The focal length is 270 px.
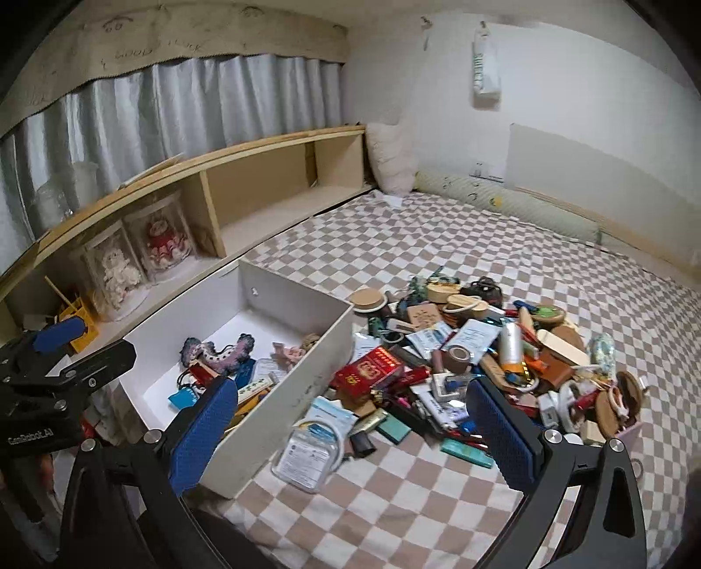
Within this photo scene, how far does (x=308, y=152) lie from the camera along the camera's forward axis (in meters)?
1.088

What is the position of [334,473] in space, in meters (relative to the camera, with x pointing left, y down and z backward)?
(0.024, 0.221, -0.296)

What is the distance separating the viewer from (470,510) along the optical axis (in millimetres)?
236

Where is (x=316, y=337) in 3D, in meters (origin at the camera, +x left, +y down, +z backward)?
(0.059, 0.059, -0.436)

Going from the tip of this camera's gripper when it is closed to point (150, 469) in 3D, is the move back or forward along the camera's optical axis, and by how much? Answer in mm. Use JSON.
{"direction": "back", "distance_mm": 82}

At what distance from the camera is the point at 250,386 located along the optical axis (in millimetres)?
353

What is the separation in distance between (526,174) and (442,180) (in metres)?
0.409

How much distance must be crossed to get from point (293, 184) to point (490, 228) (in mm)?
838

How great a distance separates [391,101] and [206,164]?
104.3 centimetres

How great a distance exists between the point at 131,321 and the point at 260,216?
59.0cm

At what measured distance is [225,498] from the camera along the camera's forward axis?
0.825 ft

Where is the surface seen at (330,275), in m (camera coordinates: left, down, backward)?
(0.055, -0.062, -0.656)

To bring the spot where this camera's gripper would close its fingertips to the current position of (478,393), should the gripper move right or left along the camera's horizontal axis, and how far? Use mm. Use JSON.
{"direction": "right", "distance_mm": 49}

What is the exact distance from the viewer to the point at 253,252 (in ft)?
2.365

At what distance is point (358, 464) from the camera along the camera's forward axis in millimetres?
308

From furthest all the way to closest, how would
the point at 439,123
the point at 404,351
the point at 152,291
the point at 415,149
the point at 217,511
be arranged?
the point at 415,149 → the point at 439,123 → the point at 152,291 → the point at 404,351 → the point at 217,511

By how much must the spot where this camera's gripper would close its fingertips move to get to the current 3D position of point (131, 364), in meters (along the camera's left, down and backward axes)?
(0.133, 0.001, 0.012)

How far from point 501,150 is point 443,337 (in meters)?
1.023

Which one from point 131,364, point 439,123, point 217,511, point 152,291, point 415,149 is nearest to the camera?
point 131,364

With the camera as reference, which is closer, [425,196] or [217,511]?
[217,511]

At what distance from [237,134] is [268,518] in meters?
1.139

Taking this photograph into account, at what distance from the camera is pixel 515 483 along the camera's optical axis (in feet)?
0.194

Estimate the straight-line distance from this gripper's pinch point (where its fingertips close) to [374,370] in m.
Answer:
0.253

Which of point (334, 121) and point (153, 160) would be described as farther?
point (334, 121)

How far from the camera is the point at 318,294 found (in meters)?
0.408

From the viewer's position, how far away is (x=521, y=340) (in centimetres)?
39.9

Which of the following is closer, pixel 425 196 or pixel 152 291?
pixel 152 291
